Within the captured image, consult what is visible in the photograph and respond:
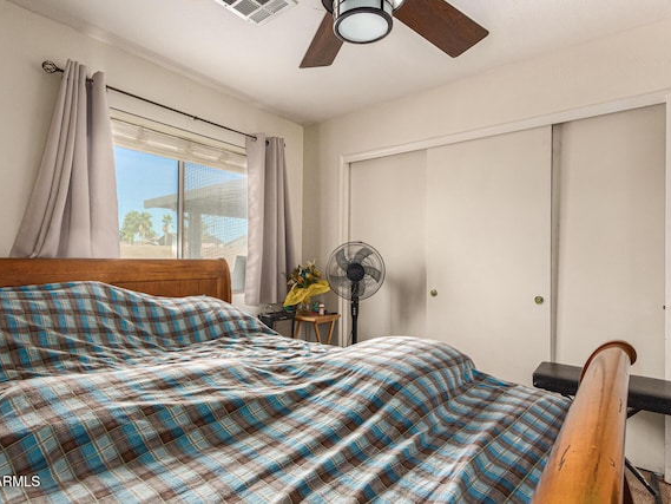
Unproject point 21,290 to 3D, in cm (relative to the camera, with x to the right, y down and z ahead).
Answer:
(-132, 16, 166)

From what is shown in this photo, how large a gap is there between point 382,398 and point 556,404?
23.0 inches

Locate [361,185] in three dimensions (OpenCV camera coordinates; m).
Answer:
(0.22, -0.56, 3.37)

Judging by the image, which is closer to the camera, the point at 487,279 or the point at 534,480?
the point at 534,480

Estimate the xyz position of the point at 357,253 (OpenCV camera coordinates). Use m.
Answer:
(0.16, 0.01, 2.84)

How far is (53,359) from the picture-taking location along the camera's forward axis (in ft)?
4.69

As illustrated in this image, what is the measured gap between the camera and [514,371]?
2505 millimetres

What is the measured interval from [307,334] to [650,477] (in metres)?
2.41

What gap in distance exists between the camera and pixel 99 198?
7.04 feet

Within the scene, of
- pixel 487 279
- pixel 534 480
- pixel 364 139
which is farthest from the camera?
pixel 364 139

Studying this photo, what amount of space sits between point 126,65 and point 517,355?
2994 millimetres

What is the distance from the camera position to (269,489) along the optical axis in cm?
76

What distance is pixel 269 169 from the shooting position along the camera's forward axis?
3146 millimetres

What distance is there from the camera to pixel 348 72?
8.70 ft

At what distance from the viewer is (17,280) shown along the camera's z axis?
1797mm

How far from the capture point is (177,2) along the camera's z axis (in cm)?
193

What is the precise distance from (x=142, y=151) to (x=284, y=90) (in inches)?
43.4

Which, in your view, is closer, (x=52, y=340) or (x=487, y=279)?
(x=52, y=340)

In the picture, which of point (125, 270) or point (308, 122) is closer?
point (125, 270)

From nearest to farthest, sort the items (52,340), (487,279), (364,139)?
(52,340) < (487,279) < (364,139)

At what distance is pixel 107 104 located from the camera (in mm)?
2221

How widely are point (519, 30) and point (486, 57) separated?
304 mm

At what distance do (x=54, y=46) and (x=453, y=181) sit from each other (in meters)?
2.50
